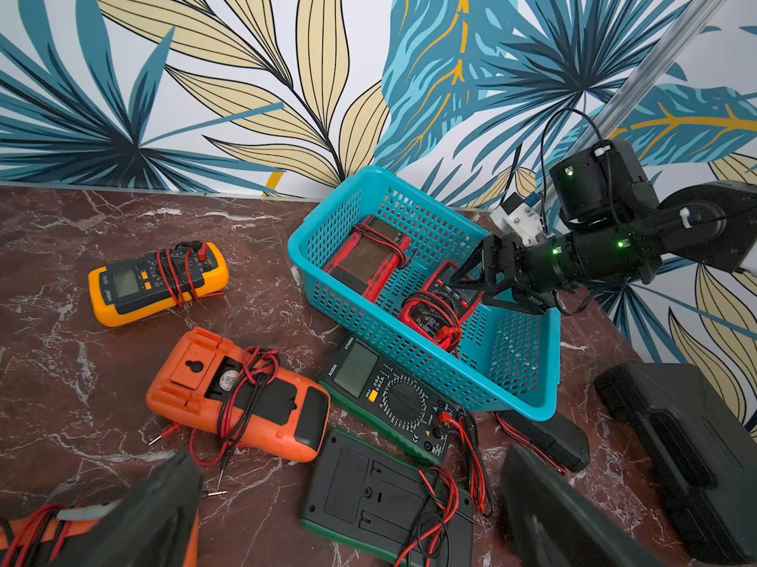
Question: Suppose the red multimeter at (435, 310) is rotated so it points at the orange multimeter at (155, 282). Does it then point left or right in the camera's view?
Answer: left

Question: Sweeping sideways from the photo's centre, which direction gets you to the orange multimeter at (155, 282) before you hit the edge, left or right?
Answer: left

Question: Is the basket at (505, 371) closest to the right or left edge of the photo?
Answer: right

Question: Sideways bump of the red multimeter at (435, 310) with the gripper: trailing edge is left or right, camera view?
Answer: left

